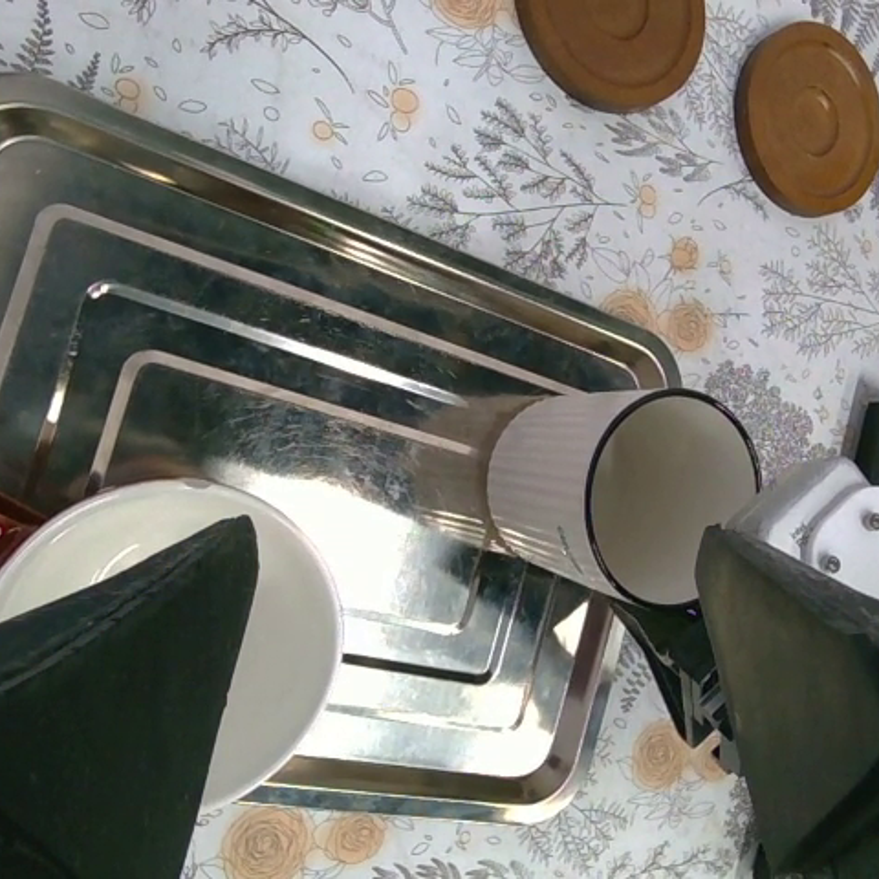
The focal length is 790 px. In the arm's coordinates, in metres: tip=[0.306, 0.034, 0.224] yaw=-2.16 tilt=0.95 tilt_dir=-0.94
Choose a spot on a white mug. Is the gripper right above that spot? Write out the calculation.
White mug: at (579, 499)
Going straight down, the gripper lands at: (272, 489)
Error right in the picture ≈ 0.092 m
Error up in the picture ≈ 0.000 m
Picture right, in the arm's axes = (cos(yaw), sin(yaw)) = (cos(-2.16), sin(-2.16)) = (-0.556, -0.831)
Picture up, in the arm's axes = (-sin(yaw), cos(yaw)) = (0.831, -0.556)
Move = error right × picture right + error up × picture up = 0.092 × (-0.556, -0.831) + 0.000 × (0.831, -0.556) = (-0.051, -0.076) m
New position = tip + move = (0.306, 0.034) + (-0.051, -0.076) = (0.255, -0.042) m
Distance to move = √((-0.051)² + (-0.076)²) = 0.092 m
Lined up (within 0.02 m)? 0.092 ≥ 0.02, so no
